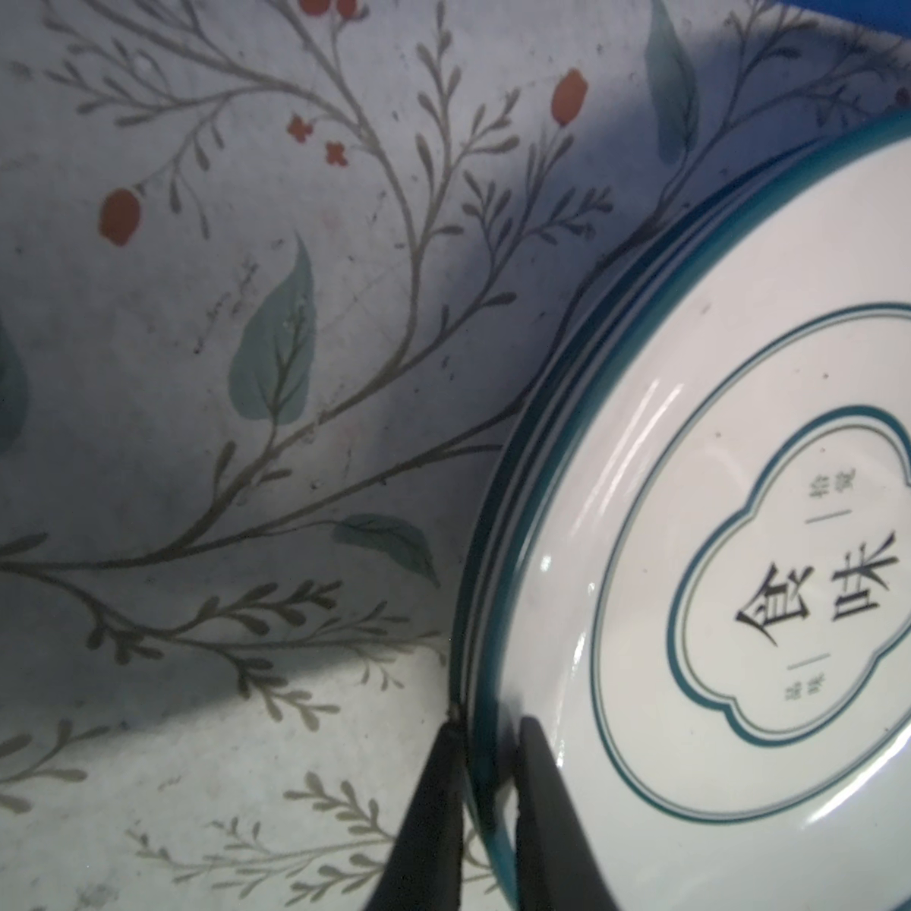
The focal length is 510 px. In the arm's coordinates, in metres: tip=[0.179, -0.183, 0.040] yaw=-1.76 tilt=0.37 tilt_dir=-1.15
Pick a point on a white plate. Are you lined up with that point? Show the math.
White plate: pixel (812, 609)
Going straight down, the gripper lands at: (441, 649)
Error right in the picture: about 0.092 m
Error up in the picture: about 0.003 m
Picture right, in the arm's axes = (cos(yaw), sin(yaw)) = (cos(-1.76), sin(-1.76)) = (-0.188, -0.982)
Picture up, in the arm's axes = (-sin(yaw), cos(yaw)) = (0.982, -0.188)
Move = error right * picture right + error up * picture up = 0.092 * (-0.188, -0.982) + 0.003 * (0.982, -0.188) = (-0.014, -0.091) m
Target = tip + move = (0.179, -0.183) + (-0.014, -0.091) = (0.165, -0.274) m
Distance to move = sqrt((-0.014)^2 + (-0.091)^2) = 0.092 m
Lined up (within 0.02 m)? 0.092 >= 0.02, so no
